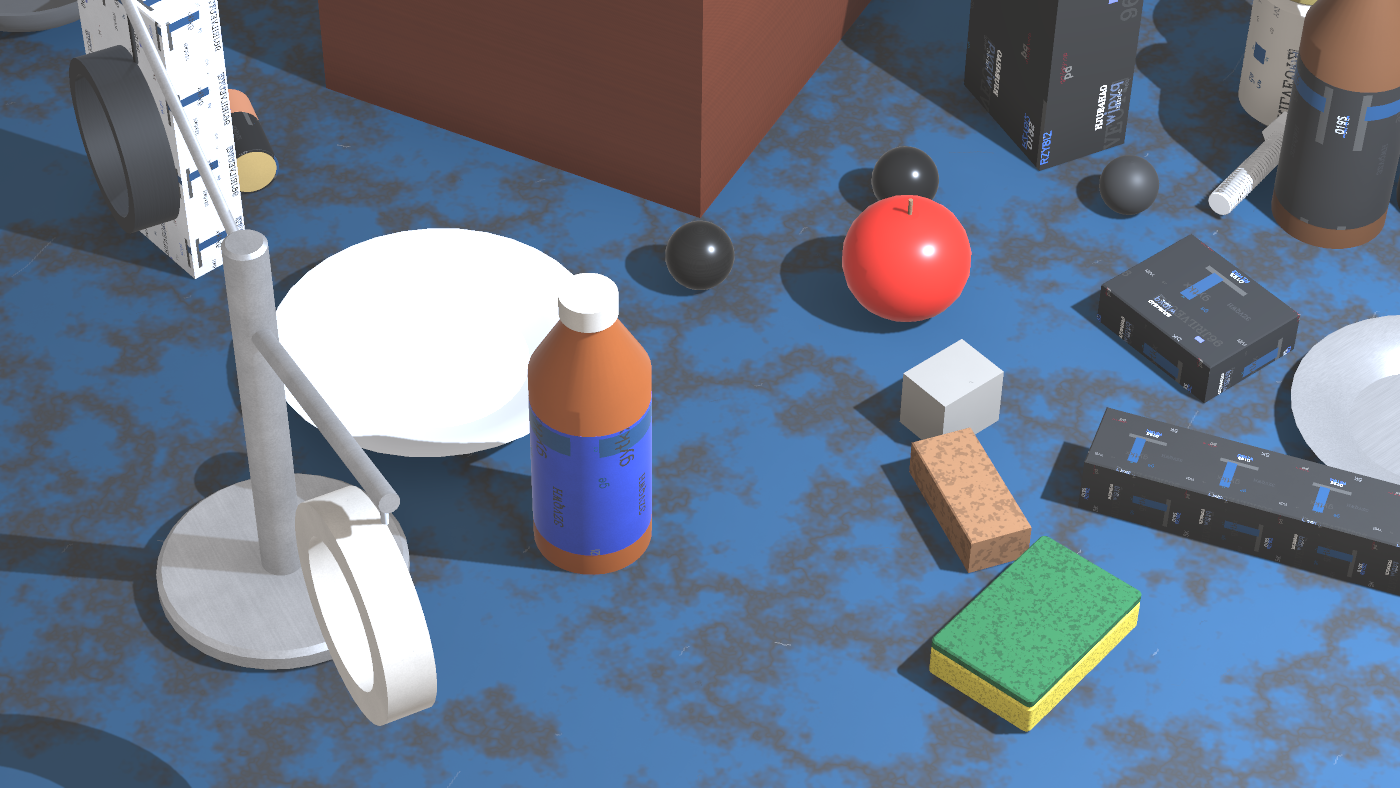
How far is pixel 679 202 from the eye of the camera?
1872 mm

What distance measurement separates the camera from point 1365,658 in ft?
5.353

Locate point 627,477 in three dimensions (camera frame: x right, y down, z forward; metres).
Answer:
(-0.037, 0.043, 1.626)

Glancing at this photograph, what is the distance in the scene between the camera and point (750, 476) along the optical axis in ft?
5.644

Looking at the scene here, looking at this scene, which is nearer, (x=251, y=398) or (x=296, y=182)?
(x=251, y=398)

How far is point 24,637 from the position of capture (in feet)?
5.356

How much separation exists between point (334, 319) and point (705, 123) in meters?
0.242

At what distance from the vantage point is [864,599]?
1.657 meters

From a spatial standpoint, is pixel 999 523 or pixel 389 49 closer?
pixel 999 523

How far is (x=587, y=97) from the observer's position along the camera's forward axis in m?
1.852

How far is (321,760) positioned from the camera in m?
1.577

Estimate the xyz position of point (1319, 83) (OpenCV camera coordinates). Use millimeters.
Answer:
(350, -175, 1786)

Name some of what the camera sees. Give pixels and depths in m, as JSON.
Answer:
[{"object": "bolt", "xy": [1250, 170], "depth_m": 1.879}, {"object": "box", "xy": [969, 499], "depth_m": 1.676}]

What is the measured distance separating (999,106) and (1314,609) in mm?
419

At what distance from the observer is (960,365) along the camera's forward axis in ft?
5.677

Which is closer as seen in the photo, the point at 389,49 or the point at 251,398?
the point at 251,398

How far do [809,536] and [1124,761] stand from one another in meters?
0.216

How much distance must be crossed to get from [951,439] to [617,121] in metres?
0.298
